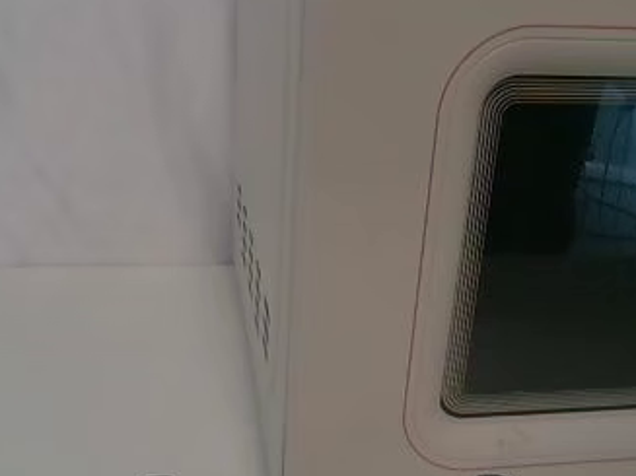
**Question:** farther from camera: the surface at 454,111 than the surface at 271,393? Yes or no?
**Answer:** no

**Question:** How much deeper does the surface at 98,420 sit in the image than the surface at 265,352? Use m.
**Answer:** 0.054

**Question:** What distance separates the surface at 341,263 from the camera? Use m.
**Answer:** 0.248

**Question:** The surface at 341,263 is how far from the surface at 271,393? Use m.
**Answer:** 0.105

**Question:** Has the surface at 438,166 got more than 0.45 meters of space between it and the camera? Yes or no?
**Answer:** no

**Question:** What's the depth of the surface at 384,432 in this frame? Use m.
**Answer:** 0.280

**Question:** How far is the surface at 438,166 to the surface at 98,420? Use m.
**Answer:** 0.252

